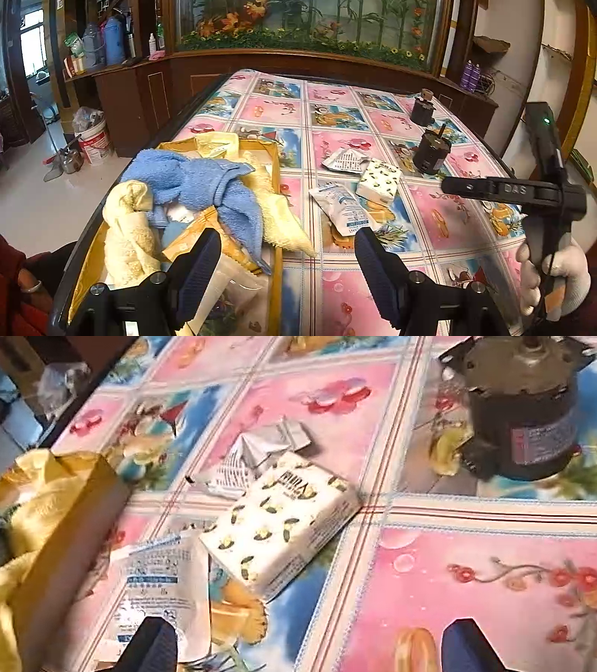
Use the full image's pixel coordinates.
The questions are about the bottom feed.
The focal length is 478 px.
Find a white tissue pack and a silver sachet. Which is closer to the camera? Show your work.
White tissue pack: pixel (286, 528), depth ≈ 23.0 cm
Silver sachet: pixel (257, 449), depth ≈ 28.7 cm
Comparison: 23.0 < 28.7
Answer: white tissue pack
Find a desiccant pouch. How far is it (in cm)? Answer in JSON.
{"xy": [157, 586], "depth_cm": 24.6}
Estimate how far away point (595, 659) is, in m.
0.15
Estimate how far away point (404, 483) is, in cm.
25.0
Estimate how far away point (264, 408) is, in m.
0.35
